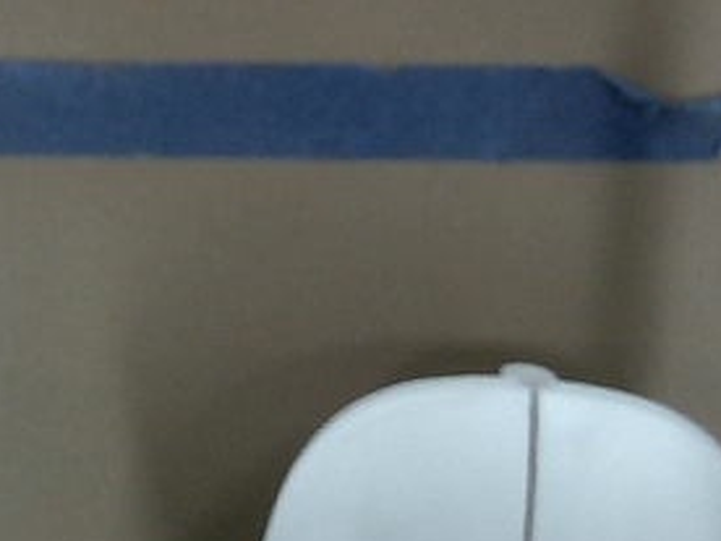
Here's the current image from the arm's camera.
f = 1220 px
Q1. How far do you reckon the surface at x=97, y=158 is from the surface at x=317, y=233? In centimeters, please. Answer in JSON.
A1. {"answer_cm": 2.5}

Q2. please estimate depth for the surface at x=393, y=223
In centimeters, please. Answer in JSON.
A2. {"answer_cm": 13.3}

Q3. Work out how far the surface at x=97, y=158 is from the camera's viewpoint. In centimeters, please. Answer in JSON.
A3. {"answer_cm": 12.9}

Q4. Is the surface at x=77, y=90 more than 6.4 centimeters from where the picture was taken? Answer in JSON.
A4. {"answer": true}

